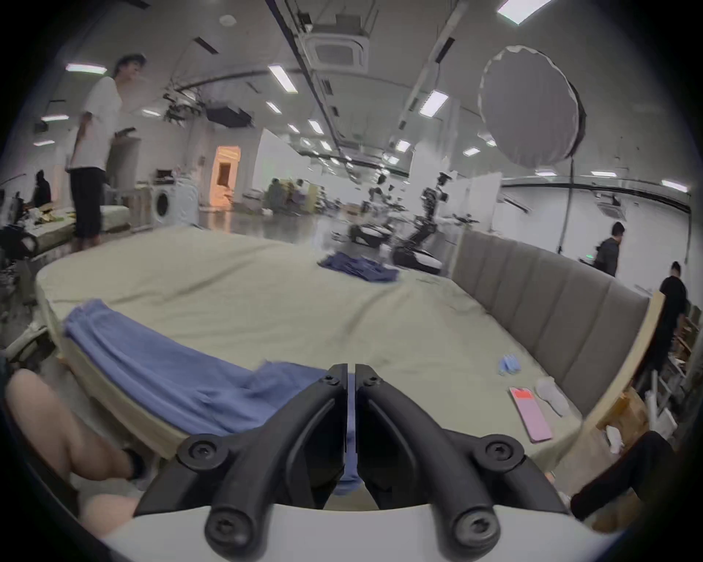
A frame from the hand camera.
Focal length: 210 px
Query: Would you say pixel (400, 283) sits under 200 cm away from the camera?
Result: Yes
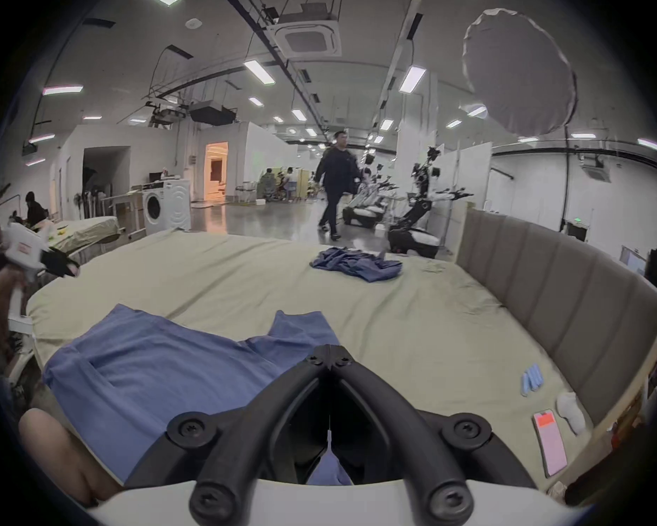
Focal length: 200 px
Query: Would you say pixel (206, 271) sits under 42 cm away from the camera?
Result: No
